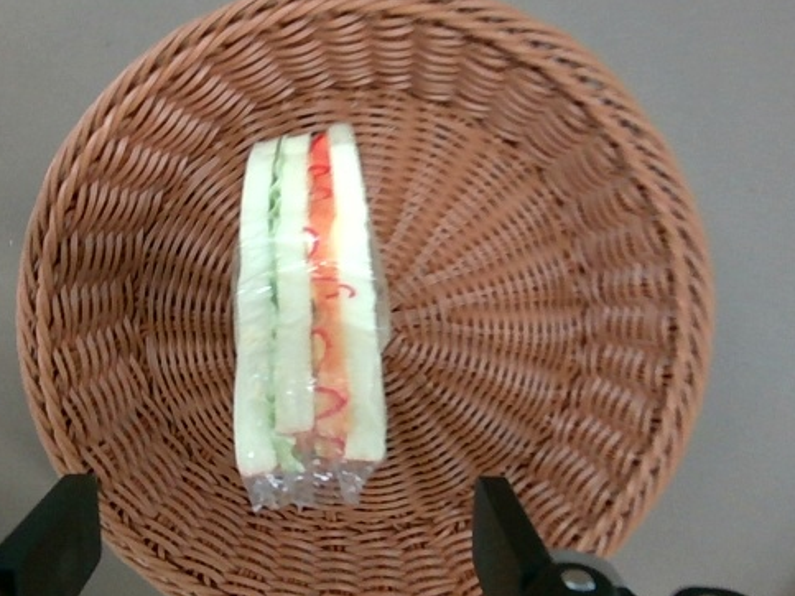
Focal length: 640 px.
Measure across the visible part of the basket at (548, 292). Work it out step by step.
Actual size ≈ 29.0 cm
Edge pixels: (61, 472), (664, 145)
Size in pixels = √((664 - 61)² + (472 - 145)²) = 686 px
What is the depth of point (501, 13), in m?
0.25
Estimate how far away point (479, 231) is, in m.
0.30
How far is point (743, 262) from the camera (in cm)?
31.7
